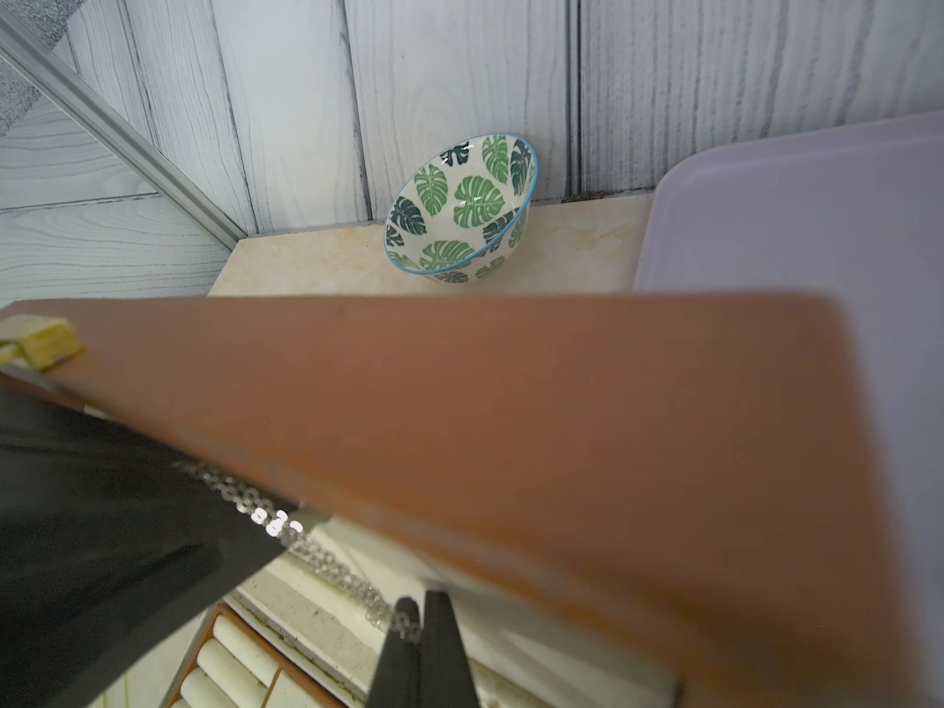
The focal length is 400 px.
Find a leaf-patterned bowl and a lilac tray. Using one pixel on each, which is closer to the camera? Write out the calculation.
Leaf-patterned bowl: pixel (461, 207), depth: about 33.6 cm
Lilac tray: pixel (846, 212), depth: about 21.6 cm
Compare the depths: 21.6 < 33.6
Closer: lilac tray
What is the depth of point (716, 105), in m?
0.241
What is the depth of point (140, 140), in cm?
46.9
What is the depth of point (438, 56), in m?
0.279
